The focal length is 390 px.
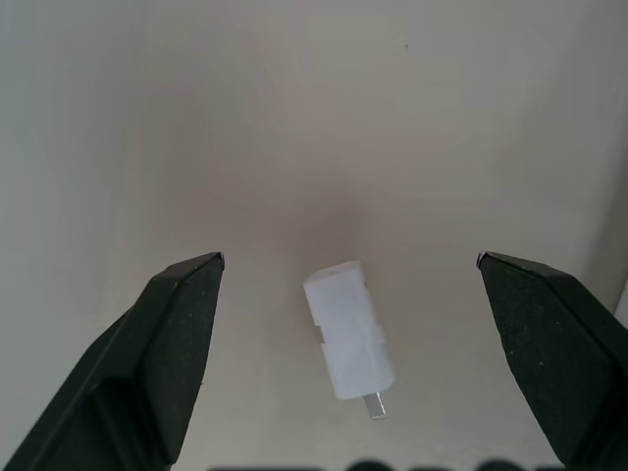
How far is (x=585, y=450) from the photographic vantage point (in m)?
0.07

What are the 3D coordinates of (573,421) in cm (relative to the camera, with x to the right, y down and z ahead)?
(4.5, 3.2, 6.6)

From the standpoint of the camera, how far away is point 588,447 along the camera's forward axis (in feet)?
0.21

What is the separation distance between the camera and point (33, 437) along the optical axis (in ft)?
0.17

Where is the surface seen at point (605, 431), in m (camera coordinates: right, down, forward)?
(0.047, 0.031, 0.061)

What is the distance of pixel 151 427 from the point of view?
62 millimetres

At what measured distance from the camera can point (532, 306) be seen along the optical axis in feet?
0.26

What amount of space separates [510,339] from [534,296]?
15 mm

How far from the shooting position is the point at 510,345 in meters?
0.09

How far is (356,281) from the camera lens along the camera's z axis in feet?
0.46

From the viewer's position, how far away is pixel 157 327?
0.06 metres

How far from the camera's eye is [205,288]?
0.09 meters

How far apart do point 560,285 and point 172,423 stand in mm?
77

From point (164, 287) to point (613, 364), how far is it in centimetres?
7.7

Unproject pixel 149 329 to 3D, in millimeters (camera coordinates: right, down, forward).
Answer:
(-27, 15, 64)
